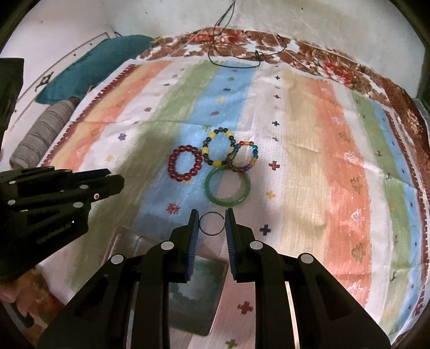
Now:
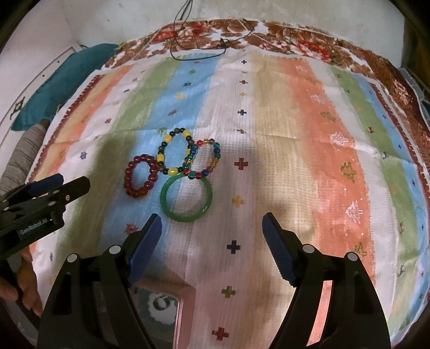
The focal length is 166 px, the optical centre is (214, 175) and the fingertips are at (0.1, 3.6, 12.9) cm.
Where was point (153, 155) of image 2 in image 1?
[198, 147]
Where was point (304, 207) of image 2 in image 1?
[320, 206]
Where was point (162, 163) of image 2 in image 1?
[206, 155]
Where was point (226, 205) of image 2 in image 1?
[261, 197]
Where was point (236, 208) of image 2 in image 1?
[269, 199]
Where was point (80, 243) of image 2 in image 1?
[111, 219]
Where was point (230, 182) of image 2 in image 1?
[265, 179]
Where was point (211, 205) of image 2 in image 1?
[248, 195]
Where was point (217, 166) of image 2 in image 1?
[255, 165]
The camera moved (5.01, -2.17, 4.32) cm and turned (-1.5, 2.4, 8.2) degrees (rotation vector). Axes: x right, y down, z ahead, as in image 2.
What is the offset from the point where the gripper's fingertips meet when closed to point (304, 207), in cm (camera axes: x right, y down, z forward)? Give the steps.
In image 1: (320, 206)
Lens distortion: significant, but it mostly cancels in the depth
With the camera's turn undone = (320, 206) rotated by (1.5, -2.4, -8.2) degrees = (313, 186)
Shift in y = 186 − 207 = -21 px
Pixels from centre = 186 − 175 = 11 px
Depth = (focal length × move down − pixels from centre × move ahead) ÷ shift = (166 × (-2.17) − 11 × 4.32) ÷ (-21) = (-360.22 − 47.52) ÷ (-21) = -407.74 ÷ (-21) = 19.4 cm
Right of the camera ≈ 12.0 cm
Down from the camera ≈ 4.2 cm
Offset = (right, down, depth) − fingertips = (12.0, 4.2, 19.4) − (0.1, 3.6, 12.9) = (11.9, 0.6, 6.5) cm
If I closed now, would that point be between the fingertips? no
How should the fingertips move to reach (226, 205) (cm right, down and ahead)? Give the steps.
In image 1: (261, 197)
Lens distortion: too large to triangulate
Depth by eye ≈ 20.7 cm
Right of the camera = (x − centre x) × depth ÷ focal length = (226 − 214) × 20.7 ÷ 166 = 1.5 cm
Down from the camera = (y − centre y) × depth ÷ focal length = (205 − 175) × 20.7 ÷ 166 = 3.7 cm
Offset = (right, down, depth) − fingertips = (1.5, 3.7, 20.7) − (0.1, 3.6, 12.9) = (1.4, 0.1, 7.8) cm
If I closed now, would that point be between the fingertips? no
